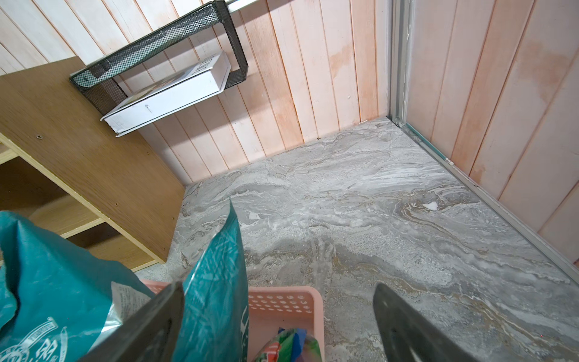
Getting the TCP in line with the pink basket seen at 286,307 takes 1 cm to the right and 20 cm down.
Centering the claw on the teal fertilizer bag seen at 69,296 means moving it 20 cm to the left and 9 cm down.
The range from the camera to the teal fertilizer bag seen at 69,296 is 19 cm.
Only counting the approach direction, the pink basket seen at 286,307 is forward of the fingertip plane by 12 cm.
